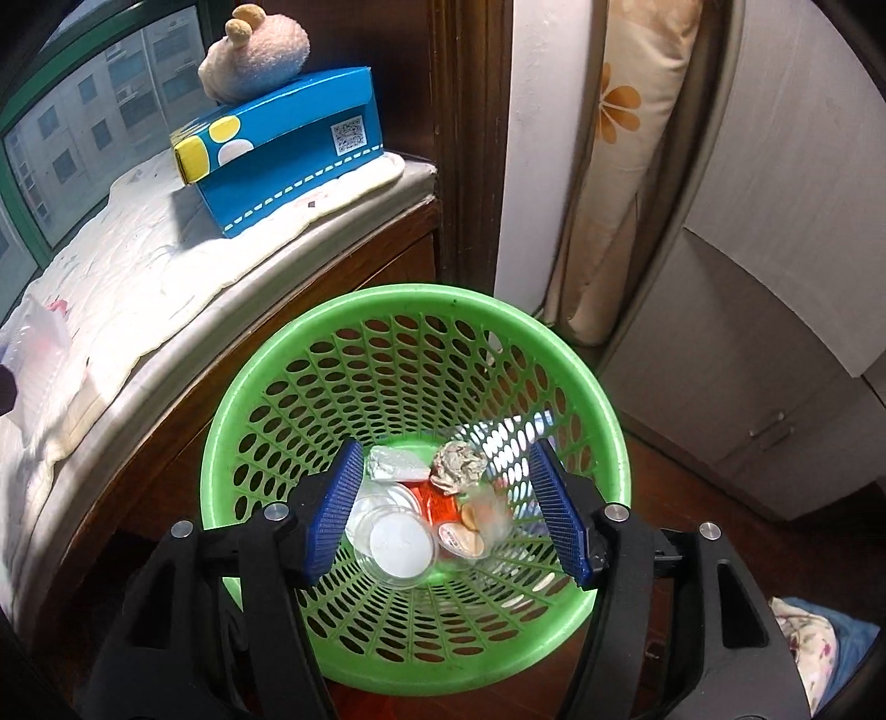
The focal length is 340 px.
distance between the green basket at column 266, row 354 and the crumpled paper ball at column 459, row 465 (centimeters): 24
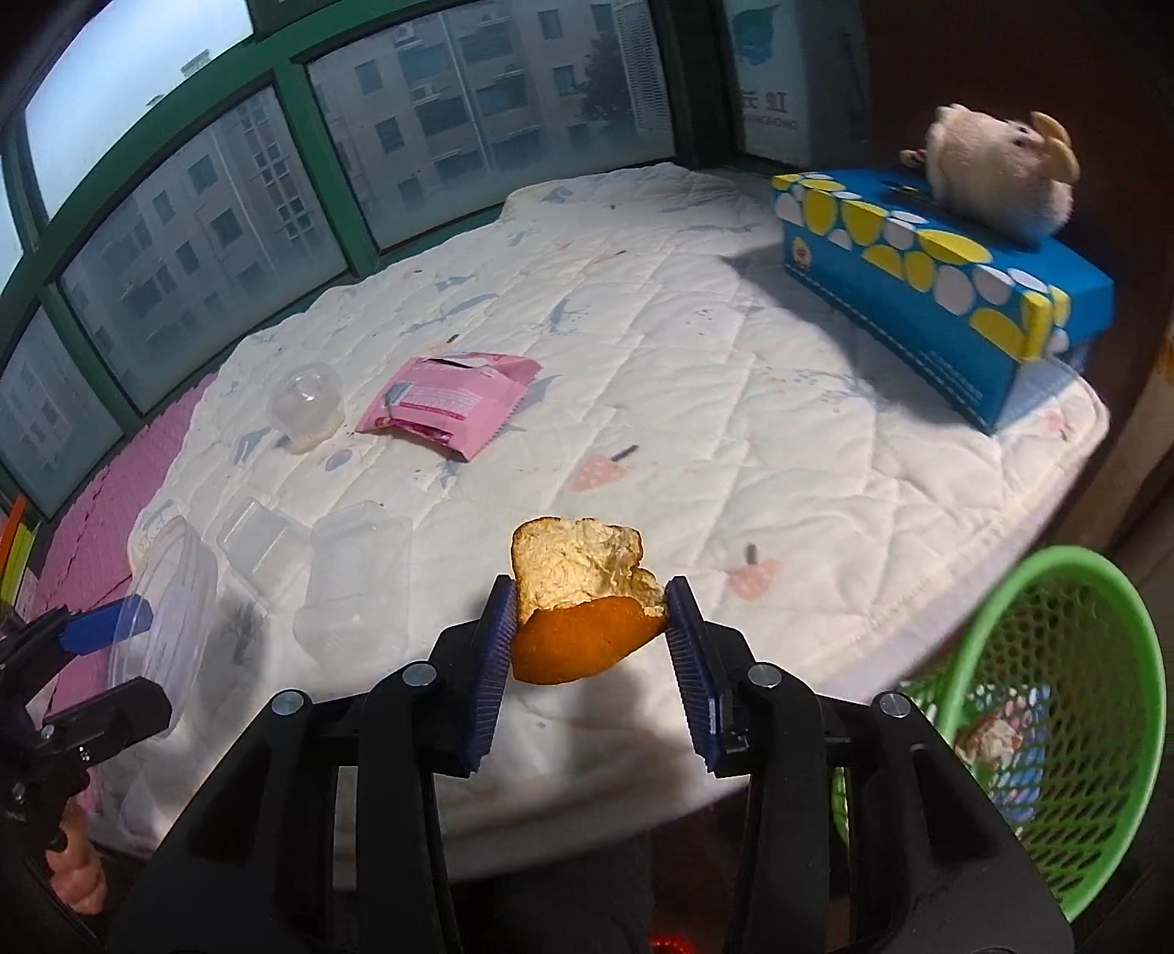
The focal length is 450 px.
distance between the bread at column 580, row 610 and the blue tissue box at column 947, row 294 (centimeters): 22
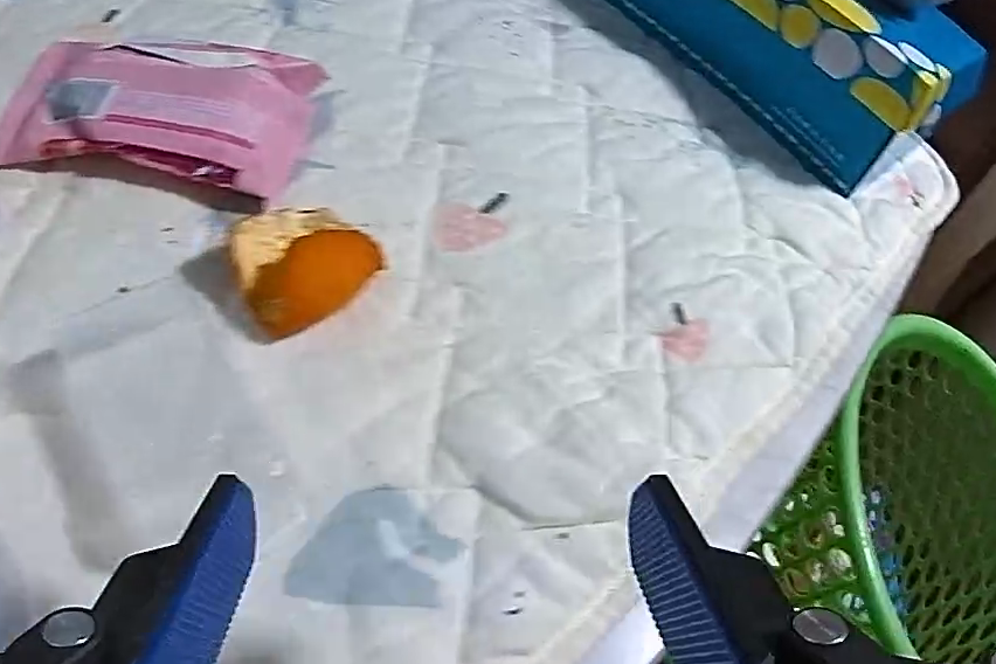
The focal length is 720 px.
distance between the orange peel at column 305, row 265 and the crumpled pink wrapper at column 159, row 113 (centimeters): 9
